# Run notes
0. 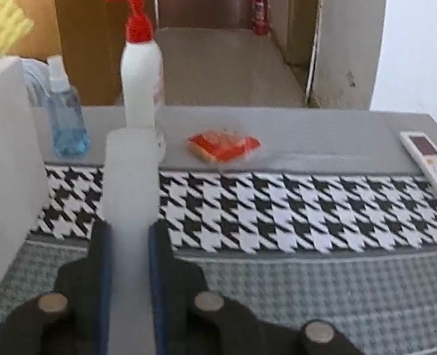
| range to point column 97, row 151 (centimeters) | 44 |
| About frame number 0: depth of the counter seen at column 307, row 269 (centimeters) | 31 |
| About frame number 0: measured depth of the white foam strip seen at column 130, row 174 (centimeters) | 14 |
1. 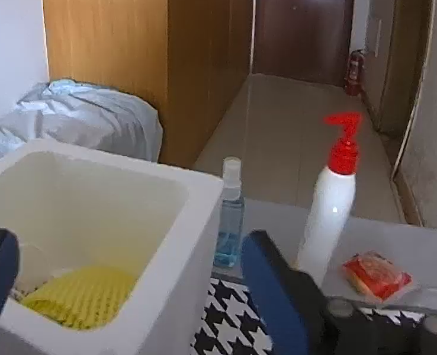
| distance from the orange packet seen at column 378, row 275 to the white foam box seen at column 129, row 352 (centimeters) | 33 |
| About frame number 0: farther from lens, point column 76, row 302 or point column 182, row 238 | point column 182, row 238 |
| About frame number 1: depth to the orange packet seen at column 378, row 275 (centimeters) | 38 |
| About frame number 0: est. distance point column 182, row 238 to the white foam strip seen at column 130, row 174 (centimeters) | 21 |
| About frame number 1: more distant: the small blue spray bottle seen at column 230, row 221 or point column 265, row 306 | small blue spray bottle seen at column 230, row 221 |
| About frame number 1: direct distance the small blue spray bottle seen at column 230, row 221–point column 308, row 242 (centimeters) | 9 |
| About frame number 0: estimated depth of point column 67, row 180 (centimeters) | 39 |
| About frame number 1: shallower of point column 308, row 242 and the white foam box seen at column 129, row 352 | white foam box seen at column 129, row 352 |
